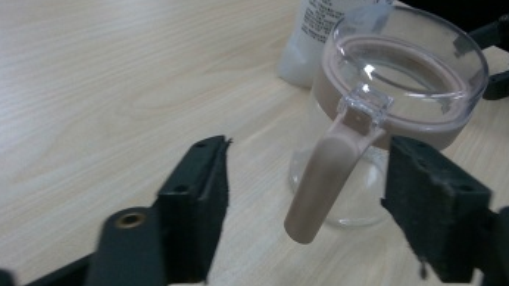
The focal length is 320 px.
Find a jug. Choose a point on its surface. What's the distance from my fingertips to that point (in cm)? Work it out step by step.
Where the fingertips would meet: at (309, 157), depth ≈ 11.4 cm
Jug: at (378, 95), depth ≈ 14.2 cm
Ahead = object depth − fingertip depth = 14.2 − 11.4 = 2.8 cm
Right of the fingertips ≈ 3.3 cm
Down from the fingertips ≈ -2.6 cm
Total distance = √(ahead² + right² + down²) = √(2.8² + 3.3² + (-2.6)²) = 5.0 cm
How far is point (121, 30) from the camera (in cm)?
31.3
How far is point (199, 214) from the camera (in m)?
0.072
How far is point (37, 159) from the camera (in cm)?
20.0
